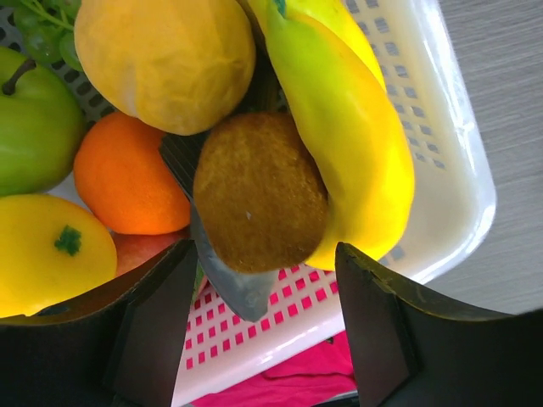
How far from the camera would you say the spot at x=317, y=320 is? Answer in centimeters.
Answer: 19.7 centimeters
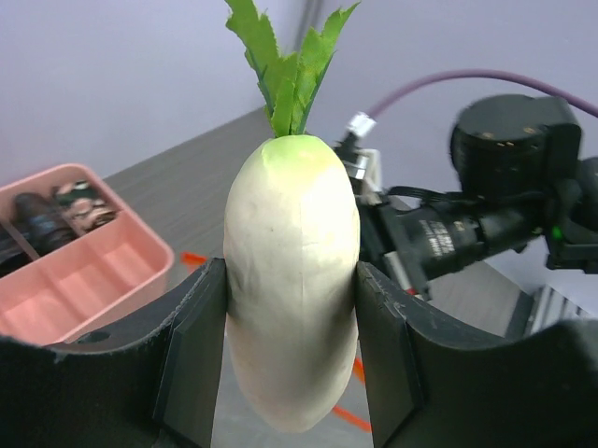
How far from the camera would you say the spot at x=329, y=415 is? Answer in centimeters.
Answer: 49.0 centimeters
